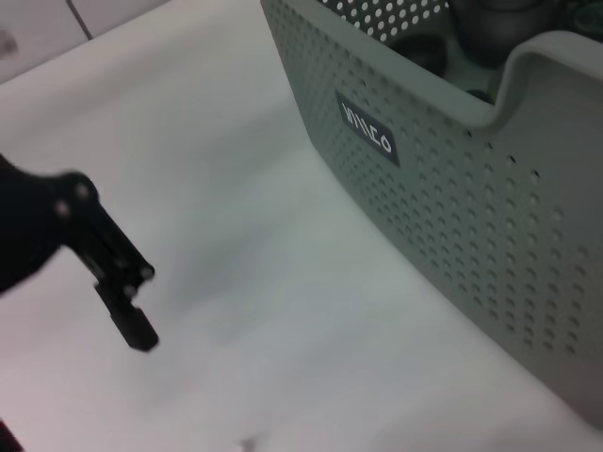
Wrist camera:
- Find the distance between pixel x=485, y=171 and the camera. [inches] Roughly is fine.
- 8 in
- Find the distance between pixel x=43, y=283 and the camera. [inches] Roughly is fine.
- 17 in
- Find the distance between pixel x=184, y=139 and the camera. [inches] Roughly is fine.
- 20 in
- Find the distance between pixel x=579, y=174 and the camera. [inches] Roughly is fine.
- 6 in
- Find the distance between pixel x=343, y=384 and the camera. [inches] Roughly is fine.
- 12 in
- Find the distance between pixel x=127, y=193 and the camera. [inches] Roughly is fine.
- 19 in
